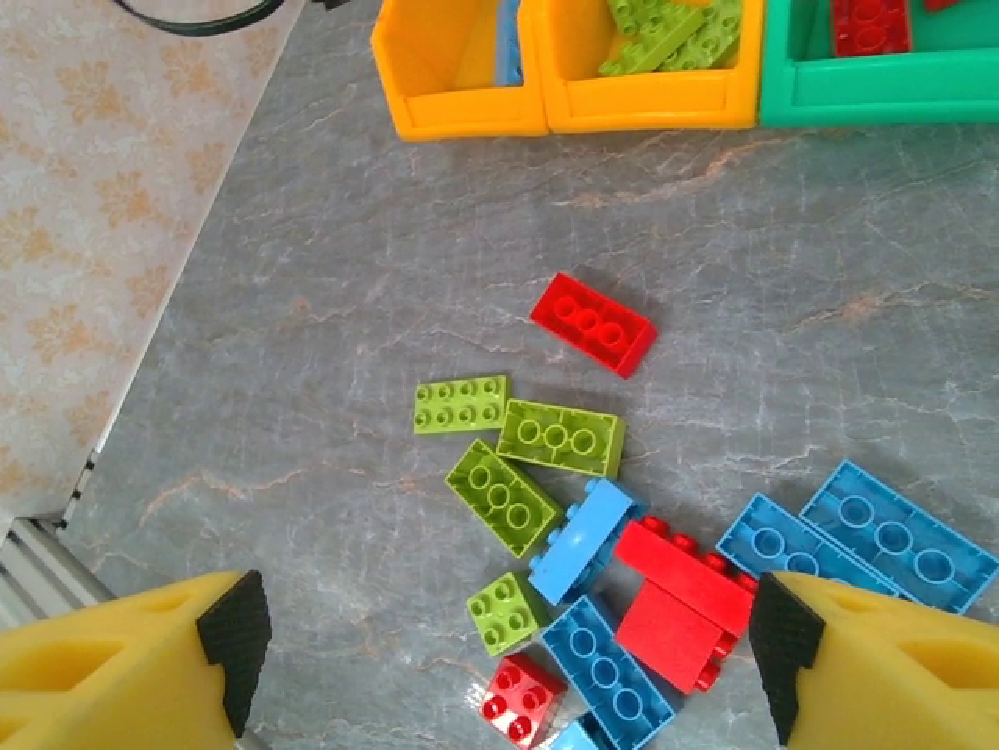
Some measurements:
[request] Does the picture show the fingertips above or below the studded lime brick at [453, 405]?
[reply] The fingertips appear below the studded lime brick at [453, 405] in the picture.
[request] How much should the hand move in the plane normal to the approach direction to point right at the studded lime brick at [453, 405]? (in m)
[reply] It's 0.032 m left and 0.111 m down in the gripper's frame.
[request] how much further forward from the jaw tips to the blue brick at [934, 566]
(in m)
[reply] About 0.111 m, forward only.
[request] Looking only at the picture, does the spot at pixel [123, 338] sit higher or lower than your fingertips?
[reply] The spot at pixel [123, 338] is higher in the picture.
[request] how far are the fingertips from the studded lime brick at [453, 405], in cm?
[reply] Approximately 28.3 cm.
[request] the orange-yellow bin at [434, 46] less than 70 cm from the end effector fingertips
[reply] Yes.
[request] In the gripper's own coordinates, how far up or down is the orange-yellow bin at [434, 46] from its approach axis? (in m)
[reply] The gripper's vertical error to the orange-yellow bin at [434, 46], expressed in its own frame, is 0.091 m up.
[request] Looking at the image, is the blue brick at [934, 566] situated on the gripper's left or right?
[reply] Going by the photo, right.
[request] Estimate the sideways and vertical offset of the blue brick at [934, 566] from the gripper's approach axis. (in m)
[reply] Aligning the claw with the blue brick at [934, 566] in the gripper frame takes 0.167 m right and 0.100 m down.
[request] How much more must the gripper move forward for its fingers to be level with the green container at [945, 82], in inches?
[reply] 8.7 in.
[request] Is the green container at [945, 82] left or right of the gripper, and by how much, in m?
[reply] About 0.190 m right, I think.
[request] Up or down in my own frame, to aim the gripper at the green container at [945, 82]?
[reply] To aim directly at the green container at [945, 82], the end effector must shift, in its own frame, up.
